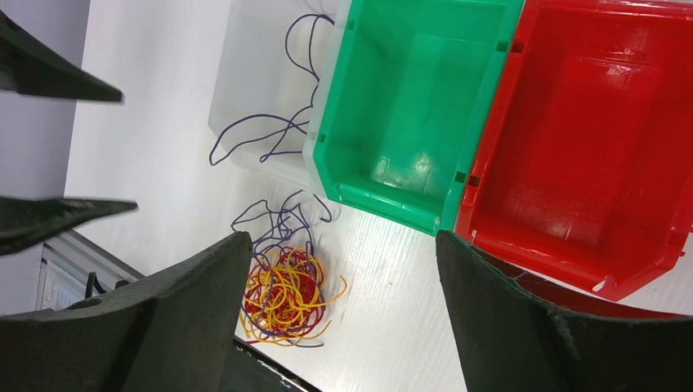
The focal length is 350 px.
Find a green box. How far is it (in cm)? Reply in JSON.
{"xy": [424, 48], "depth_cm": 32.2}
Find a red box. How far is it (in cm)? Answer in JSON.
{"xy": [576, 207], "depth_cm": 28.1}
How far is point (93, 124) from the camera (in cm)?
53.9
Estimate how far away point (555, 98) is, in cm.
28.2
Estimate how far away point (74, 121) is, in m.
0.559
